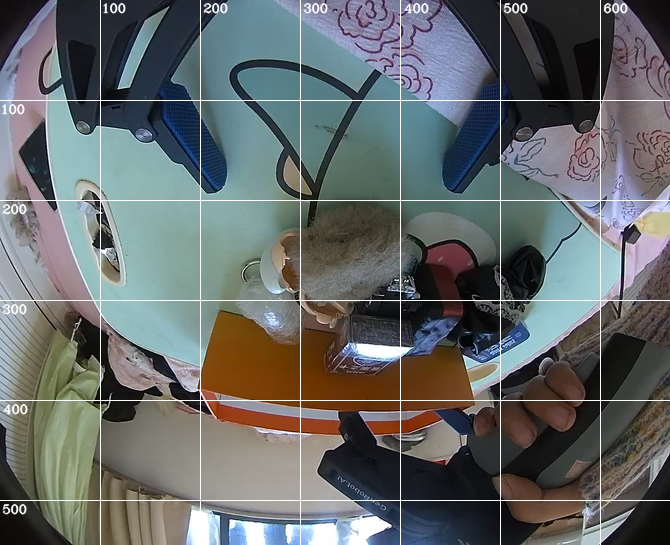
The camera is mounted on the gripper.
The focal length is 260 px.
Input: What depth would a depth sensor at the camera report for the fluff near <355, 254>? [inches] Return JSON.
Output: {"result_in": 4.7}
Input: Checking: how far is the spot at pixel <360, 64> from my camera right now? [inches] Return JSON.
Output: {"result_in": 3.5}
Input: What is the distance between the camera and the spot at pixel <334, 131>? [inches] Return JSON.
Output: {"result_in": 4.4}
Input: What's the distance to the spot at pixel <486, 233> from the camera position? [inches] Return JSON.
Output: {"result_in": 6.1}
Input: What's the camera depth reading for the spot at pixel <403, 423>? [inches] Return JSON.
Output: {"result_in": 11.4}
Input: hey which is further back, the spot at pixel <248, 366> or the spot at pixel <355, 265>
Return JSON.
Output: {"result": "spot at pixel <248, 366>"}
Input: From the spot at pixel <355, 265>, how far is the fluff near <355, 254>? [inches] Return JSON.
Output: {"result_in": 0.2}
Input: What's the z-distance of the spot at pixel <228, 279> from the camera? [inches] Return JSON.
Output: {"result_in": 7.0}
